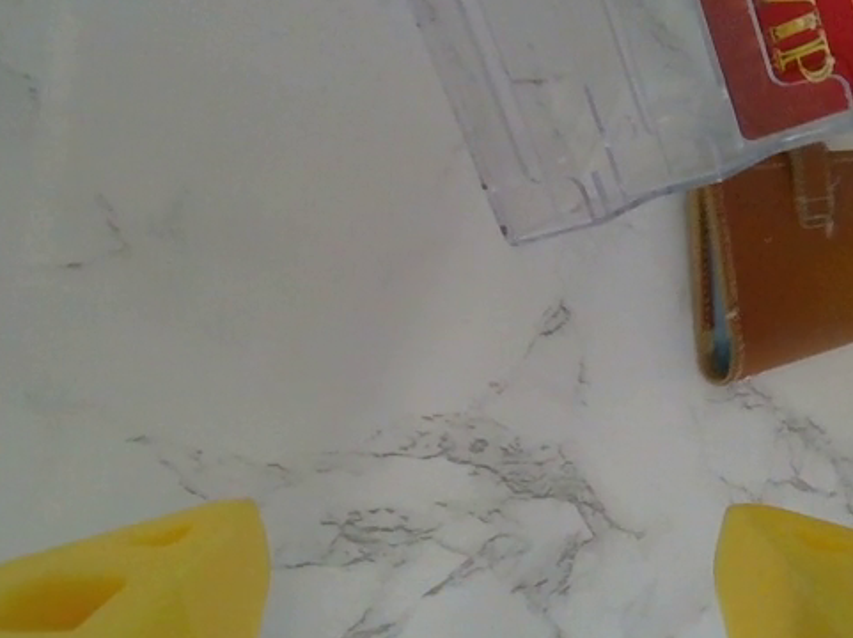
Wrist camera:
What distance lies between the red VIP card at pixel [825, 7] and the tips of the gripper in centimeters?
14.8 centimeters
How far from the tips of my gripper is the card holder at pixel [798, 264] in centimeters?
19.5 centimeters
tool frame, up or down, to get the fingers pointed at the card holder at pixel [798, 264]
down
